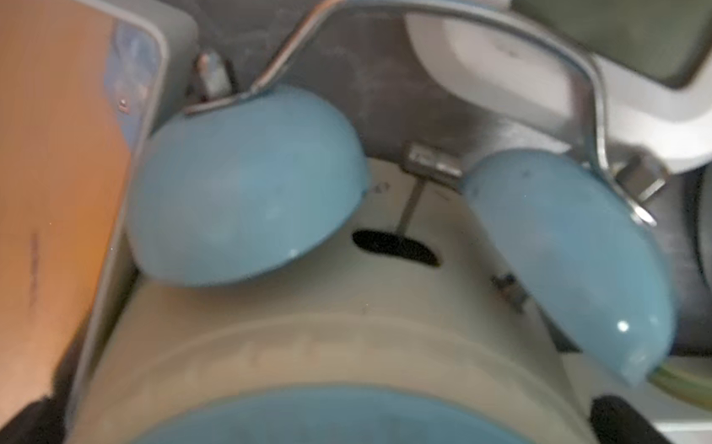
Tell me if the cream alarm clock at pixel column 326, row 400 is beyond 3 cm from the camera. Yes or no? yes
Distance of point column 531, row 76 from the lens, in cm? I'd estimate 7.6 cm.
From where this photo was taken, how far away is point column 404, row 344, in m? Maybe 0.070 m.
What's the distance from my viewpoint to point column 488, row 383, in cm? Point column 488, row 383 sits about 7.1 cm away.
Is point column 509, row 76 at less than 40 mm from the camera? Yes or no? no
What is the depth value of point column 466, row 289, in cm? 8.2 cm or so.
